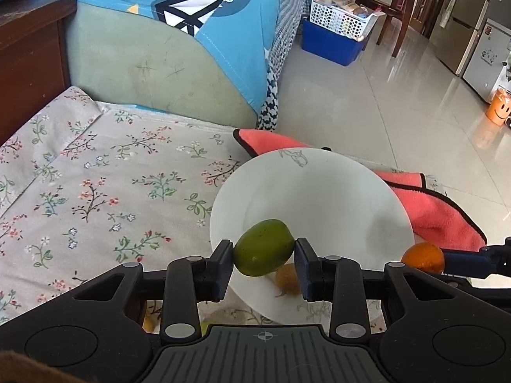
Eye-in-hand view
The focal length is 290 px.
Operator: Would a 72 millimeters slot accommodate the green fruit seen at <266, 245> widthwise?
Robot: yes
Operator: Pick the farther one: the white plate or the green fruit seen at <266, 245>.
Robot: the white plate
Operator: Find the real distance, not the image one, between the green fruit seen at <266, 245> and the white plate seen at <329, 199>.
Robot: approx. 184 millimeters
